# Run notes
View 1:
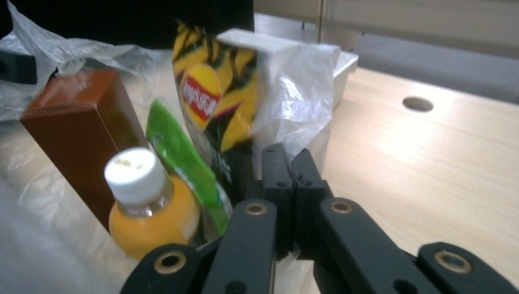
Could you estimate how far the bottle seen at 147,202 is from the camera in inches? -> 6.1
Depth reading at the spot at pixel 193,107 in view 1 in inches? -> 8.5
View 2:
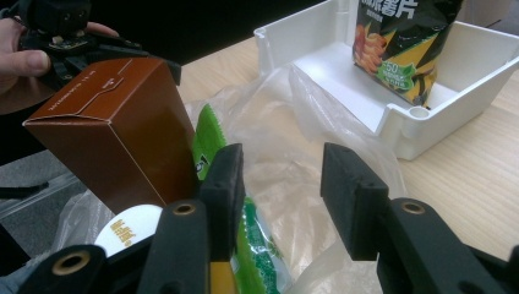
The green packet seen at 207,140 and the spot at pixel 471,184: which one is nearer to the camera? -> green packet seen at 207,140
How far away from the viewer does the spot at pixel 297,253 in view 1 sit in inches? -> 3.3
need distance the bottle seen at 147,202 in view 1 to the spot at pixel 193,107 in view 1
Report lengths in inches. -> 3.6
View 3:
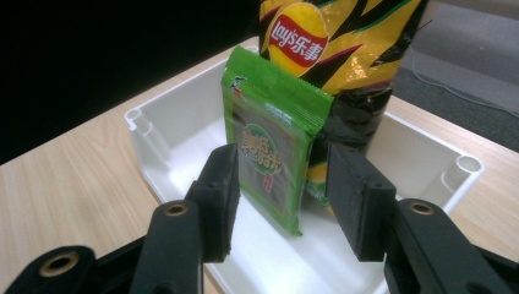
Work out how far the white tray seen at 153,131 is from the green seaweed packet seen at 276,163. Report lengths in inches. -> 6.7
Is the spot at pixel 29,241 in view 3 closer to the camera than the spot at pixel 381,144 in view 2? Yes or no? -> no
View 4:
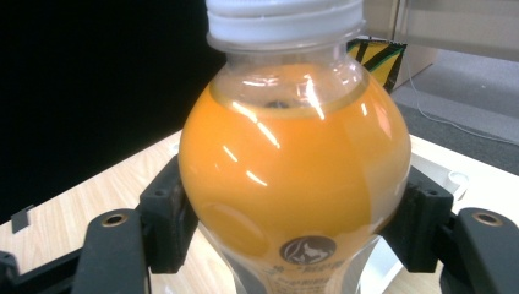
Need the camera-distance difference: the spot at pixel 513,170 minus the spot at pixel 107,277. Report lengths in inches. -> 42.7
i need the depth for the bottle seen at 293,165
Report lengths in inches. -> 2.3
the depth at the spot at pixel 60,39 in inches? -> 30.3
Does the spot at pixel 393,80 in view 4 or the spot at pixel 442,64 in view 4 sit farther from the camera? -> spot at pixel 442,64 in view 4
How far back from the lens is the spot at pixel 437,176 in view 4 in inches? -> 10.8
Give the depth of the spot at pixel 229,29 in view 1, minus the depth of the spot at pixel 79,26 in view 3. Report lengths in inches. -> 32.7
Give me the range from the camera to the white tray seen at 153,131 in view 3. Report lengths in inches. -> 12.5
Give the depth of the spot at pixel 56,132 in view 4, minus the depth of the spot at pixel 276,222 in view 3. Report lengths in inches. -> 23.4
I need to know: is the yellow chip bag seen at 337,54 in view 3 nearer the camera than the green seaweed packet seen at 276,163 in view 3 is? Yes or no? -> yes
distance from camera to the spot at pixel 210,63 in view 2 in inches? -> 21.0
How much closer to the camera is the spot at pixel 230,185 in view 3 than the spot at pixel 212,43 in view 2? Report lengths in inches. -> 50.5
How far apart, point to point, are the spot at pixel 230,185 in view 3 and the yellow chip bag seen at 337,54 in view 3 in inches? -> 5.3
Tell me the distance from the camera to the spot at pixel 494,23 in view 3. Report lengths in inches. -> 67.1
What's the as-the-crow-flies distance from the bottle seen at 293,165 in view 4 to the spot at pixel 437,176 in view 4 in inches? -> 11.1
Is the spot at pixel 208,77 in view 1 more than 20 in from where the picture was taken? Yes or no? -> no
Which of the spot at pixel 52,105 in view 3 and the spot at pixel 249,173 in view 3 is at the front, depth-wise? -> spot at pixel 249,173 in view 3
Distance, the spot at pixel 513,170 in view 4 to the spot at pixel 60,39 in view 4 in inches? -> 69.2
